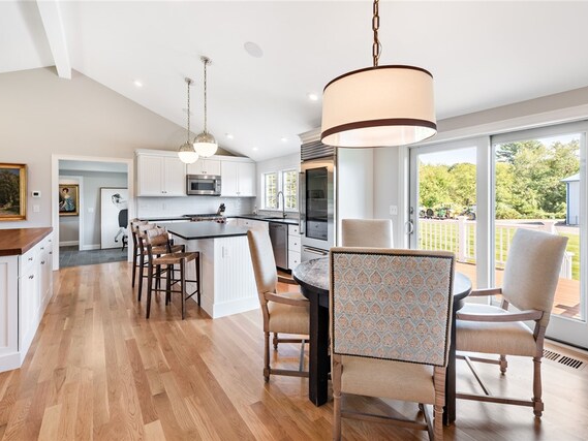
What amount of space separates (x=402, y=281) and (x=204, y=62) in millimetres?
3914

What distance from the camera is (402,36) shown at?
256cm

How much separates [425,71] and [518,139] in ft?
7.27

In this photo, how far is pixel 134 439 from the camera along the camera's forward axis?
157 cm

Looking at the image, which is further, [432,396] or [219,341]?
[219,341]

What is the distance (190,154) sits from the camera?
168 inches

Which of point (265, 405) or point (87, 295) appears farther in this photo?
point (87, 295)

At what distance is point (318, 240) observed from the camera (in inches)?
173

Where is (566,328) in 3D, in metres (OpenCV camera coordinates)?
(2.36, 0.94, 2.74)

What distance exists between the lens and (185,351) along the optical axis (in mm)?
2522

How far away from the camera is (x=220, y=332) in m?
2.93

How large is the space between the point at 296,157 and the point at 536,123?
3.92 metres

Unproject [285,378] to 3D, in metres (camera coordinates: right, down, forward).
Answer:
(-0.06, 1.14, 2.18)

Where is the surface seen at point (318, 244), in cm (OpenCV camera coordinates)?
(35, 34, 439)

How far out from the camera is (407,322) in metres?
1.36

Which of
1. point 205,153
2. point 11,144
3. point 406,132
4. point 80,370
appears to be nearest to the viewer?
point 406,132

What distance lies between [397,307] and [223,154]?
661 centimetres

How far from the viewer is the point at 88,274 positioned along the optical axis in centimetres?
509

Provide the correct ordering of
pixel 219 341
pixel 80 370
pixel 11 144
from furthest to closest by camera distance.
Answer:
pixel 11 144
pixel 219 341
pixel 80 370

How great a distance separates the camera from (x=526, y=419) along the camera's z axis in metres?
1.81

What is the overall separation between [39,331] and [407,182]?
4274 mm

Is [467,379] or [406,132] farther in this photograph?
[467,379]

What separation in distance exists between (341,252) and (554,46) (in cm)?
231
